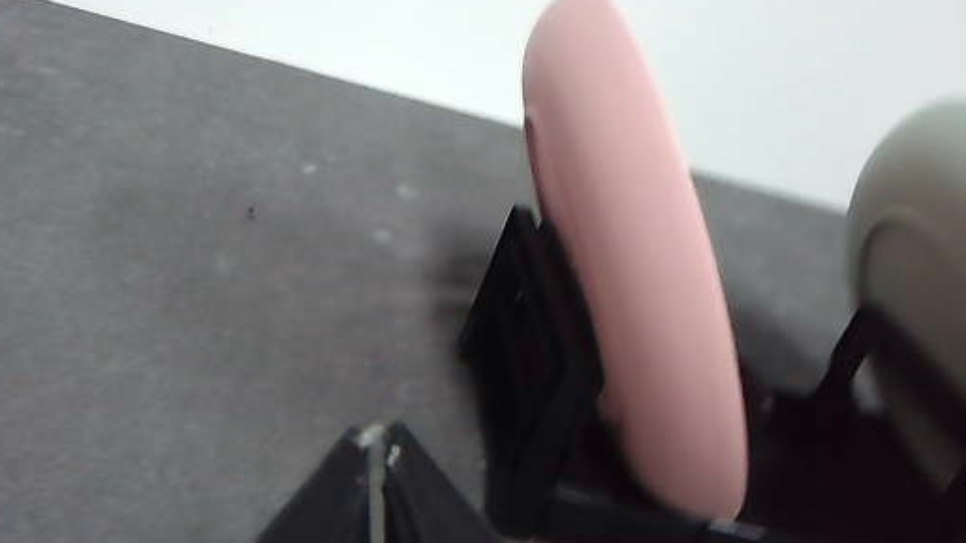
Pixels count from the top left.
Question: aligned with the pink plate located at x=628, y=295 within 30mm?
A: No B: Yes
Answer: A

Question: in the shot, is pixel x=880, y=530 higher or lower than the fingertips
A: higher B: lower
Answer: B

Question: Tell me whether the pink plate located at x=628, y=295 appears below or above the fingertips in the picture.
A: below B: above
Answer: B

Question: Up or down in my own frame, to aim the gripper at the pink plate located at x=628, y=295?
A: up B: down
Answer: B

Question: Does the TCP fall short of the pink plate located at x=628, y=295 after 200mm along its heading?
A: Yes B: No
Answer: B

